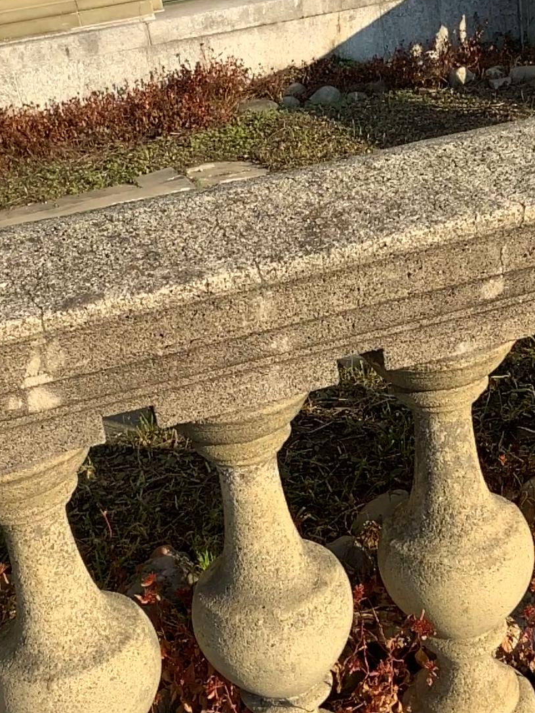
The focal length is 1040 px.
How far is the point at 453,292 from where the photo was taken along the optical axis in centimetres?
108

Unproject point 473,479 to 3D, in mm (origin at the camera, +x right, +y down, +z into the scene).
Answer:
(257, 154, 1293)

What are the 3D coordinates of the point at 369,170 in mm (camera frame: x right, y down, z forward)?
(110, -201, 1135)

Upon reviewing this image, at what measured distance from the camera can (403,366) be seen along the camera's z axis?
118 centimetres

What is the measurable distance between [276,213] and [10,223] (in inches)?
11.3

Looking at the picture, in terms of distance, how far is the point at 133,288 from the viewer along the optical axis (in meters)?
0.95

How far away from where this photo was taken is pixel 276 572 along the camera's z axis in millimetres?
1246

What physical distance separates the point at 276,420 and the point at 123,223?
27cm

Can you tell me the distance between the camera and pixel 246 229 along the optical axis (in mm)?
1029

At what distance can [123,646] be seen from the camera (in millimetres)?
1247

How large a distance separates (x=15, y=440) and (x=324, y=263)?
0.36 m

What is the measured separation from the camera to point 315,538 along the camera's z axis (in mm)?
1985

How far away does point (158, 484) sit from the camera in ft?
6.95

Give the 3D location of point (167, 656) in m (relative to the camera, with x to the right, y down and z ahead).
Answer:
(-0.15, 0.45, 1.56)

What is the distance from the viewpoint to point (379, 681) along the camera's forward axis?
142cm
